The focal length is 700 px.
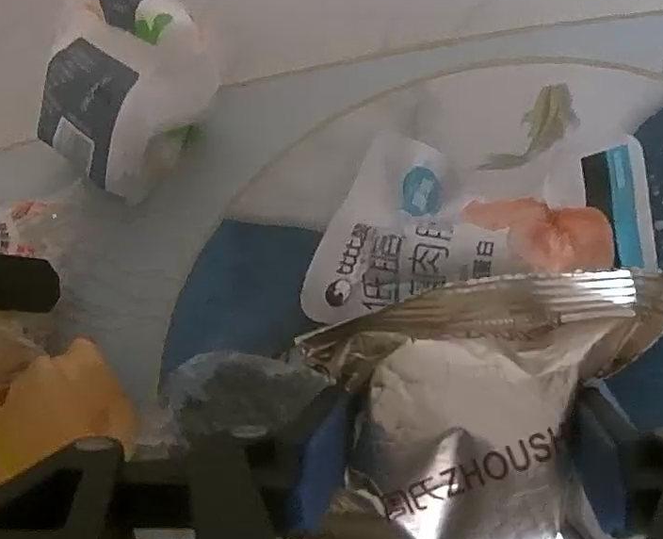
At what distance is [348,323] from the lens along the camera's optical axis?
0.152 metres

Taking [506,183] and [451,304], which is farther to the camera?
[506,183]

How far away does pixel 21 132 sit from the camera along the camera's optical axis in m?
0.376

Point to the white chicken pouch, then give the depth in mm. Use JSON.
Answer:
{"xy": [469, 236], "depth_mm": 214}

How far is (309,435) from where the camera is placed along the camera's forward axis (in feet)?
0.356

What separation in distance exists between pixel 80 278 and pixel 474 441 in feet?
0.691

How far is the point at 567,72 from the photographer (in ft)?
0.872

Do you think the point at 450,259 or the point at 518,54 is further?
the point at 518,54

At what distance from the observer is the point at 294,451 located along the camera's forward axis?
10.3 cm

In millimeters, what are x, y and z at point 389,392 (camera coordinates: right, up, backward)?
(11, -24, -137)

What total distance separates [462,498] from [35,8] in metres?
0.497

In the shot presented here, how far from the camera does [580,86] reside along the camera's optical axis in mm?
259

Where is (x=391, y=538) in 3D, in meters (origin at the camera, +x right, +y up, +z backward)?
(0.010, -0.051, -0.128)

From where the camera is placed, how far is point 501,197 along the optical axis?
9.46 inches

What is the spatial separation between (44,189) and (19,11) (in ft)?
0.799

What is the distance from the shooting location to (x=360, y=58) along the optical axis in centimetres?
31.1

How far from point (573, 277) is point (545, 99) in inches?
5.41

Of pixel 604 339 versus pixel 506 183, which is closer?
pixel 604 339
